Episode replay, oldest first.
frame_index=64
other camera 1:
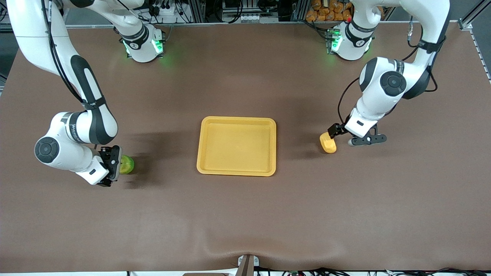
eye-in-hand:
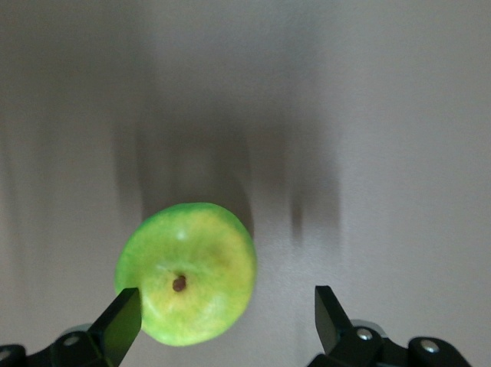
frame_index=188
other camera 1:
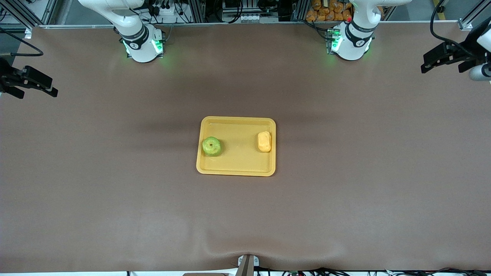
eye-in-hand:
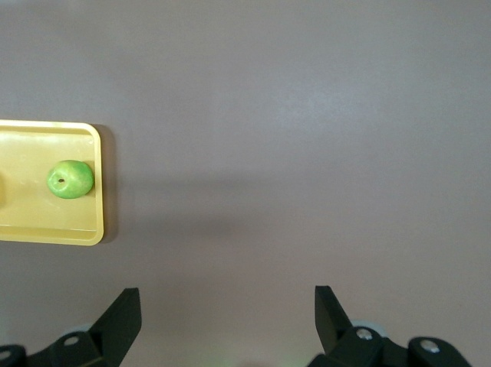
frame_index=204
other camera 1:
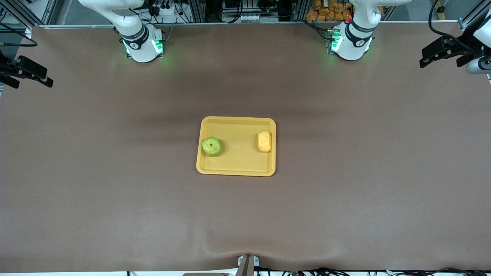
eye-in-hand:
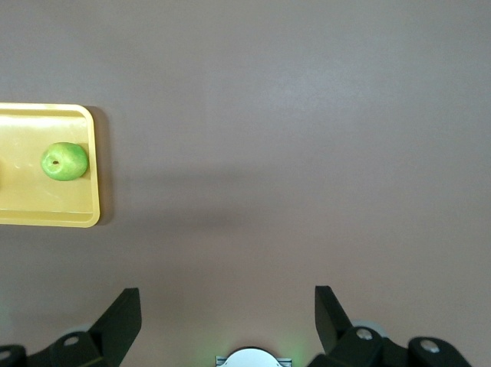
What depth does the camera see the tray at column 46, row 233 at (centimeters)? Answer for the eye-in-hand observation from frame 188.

64.8 centimeters

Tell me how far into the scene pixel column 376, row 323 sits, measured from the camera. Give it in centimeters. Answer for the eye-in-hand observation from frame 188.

65.4 centimeters

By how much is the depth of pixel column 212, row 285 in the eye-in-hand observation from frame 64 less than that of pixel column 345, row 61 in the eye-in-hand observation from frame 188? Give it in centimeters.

43.1 centimeters

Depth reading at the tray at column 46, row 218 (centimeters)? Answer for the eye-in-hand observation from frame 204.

64.6 centimeters

